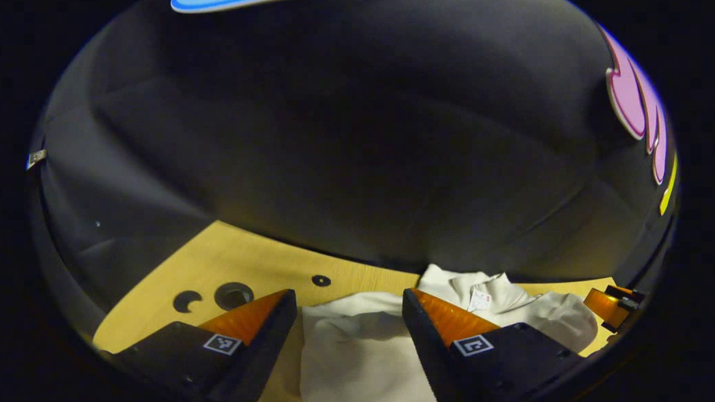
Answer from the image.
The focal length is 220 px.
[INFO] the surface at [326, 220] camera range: 23.4 cm
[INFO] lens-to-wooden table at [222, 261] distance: 26.0 cm
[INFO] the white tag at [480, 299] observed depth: 25.0 cm
